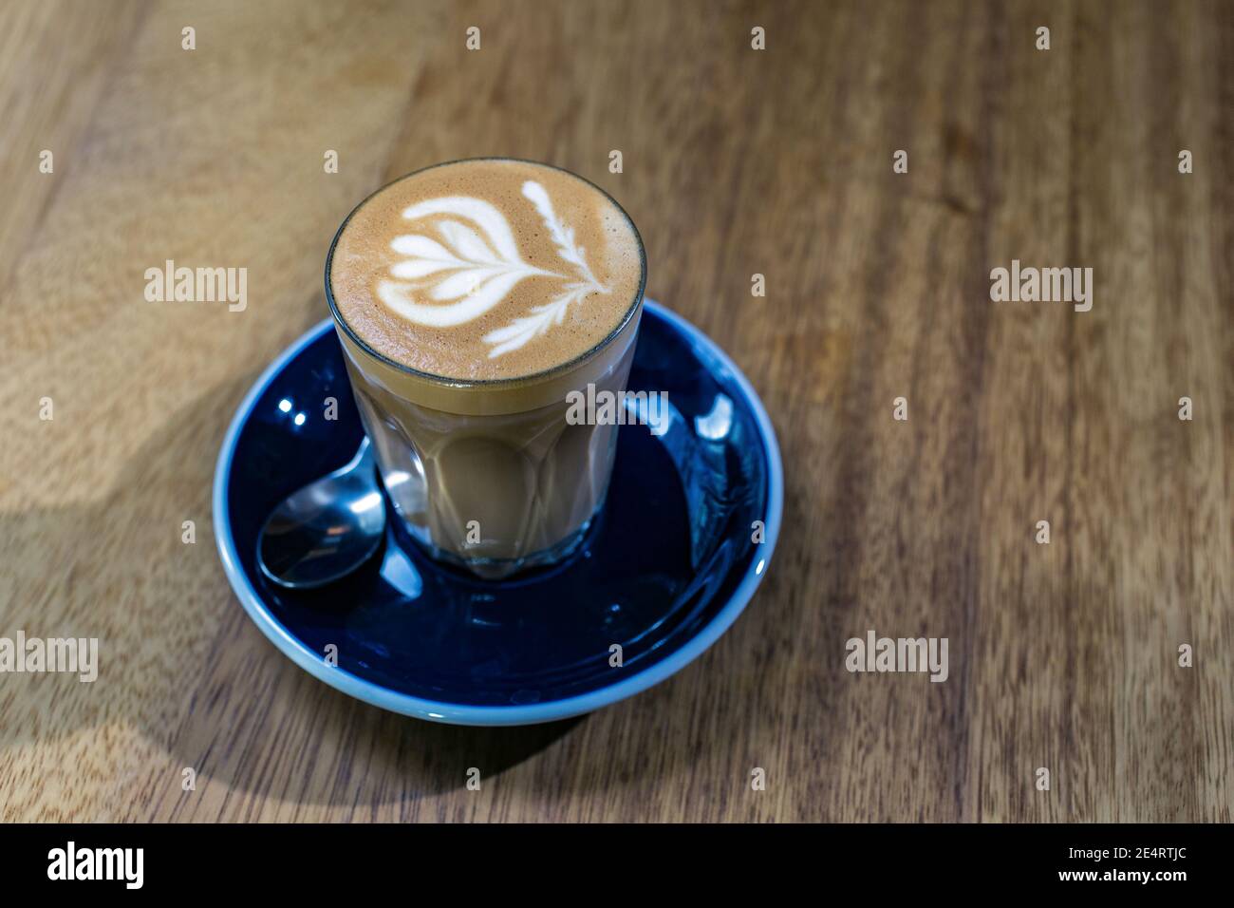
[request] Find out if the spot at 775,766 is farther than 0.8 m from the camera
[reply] No
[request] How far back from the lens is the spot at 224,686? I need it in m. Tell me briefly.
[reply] Roughly 0.446 m.
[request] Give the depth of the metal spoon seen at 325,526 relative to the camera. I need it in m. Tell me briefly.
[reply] The camera is 0.460 m from the metal spoon seen at 325,526.
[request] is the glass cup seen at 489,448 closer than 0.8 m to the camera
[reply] Yes
